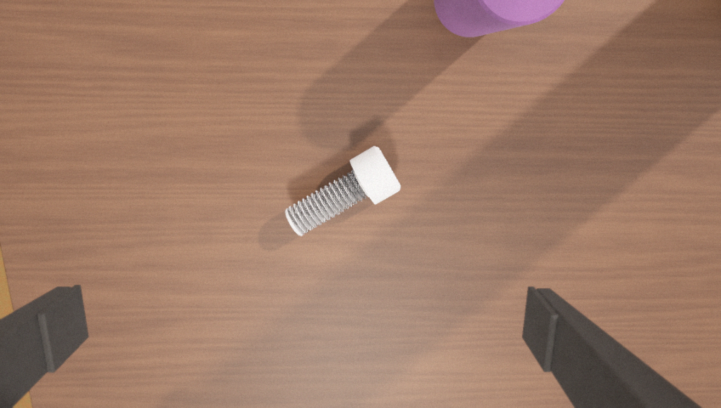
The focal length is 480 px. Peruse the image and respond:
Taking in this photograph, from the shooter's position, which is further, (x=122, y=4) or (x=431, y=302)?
(x=431, y=302)

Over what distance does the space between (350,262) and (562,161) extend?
0.122 m

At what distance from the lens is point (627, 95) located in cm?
24.1

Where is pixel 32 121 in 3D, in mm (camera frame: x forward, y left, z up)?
(233, 158, 40)

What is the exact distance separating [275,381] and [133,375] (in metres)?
0.080

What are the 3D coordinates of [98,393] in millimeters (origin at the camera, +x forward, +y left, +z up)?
(275, 149, -108)

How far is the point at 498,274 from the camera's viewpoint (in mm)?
265

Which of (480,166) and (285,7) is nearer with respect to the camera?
(285,7)

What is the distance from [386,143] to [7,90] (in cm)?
18.2

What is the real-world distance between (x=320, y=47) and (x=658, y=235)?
0.674ft

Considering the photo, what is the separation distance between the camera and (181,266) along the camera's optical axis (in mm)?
257

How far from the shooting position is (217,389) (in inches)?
10.94

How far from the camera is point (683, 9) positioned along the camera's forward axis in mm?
231

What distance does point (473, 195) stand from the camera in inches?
9.93

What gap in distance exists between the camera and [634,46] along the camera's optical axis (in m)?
0.235

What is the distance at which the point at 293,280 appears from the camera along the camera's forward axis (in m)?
0.261
